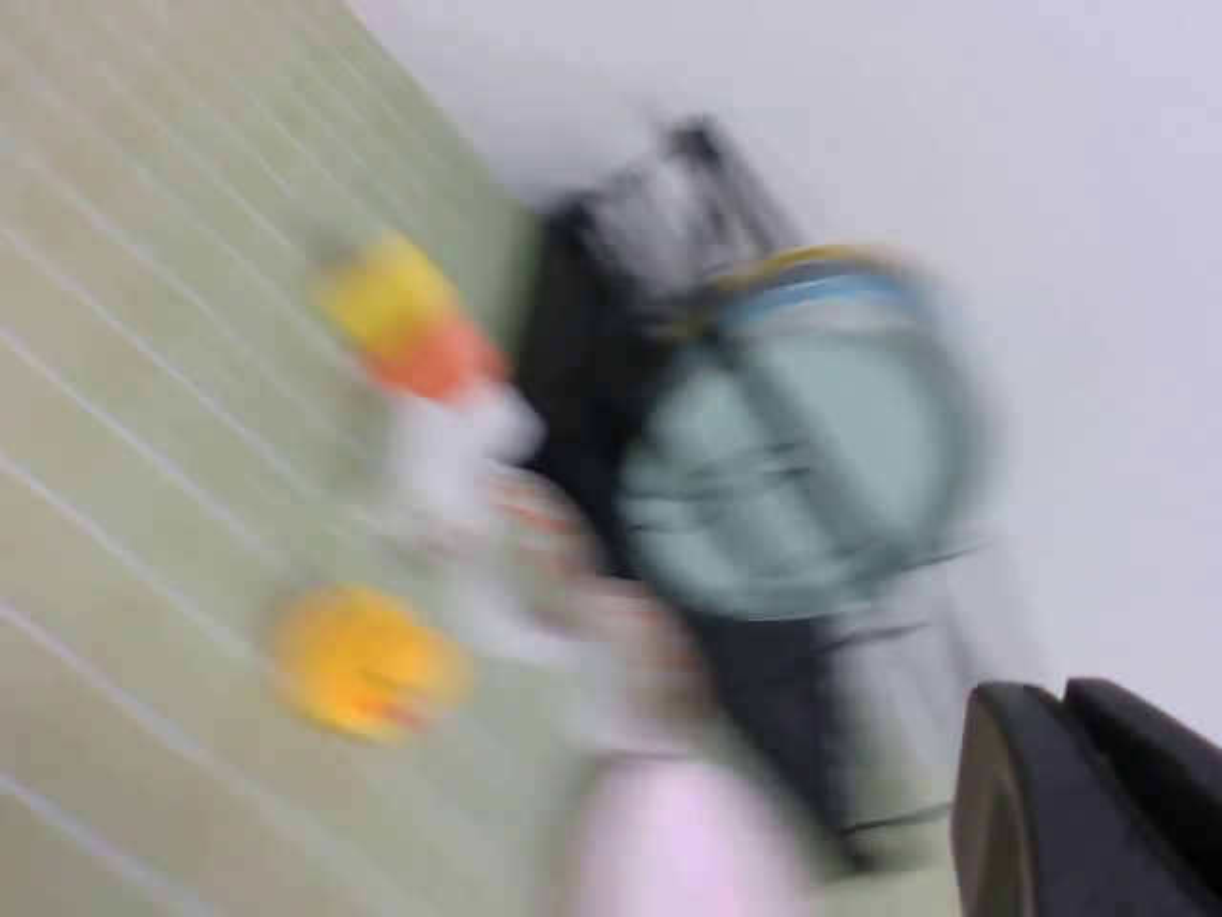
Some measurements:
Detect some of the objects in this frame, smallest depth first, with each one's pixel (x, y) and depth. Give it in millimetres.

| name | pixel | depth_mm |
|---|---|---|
| yellow and orange object | [356, 660] | 365 |
| yellow and orange object | [409, 325] | 490 |
| pink object | [657, 837] | 517 |

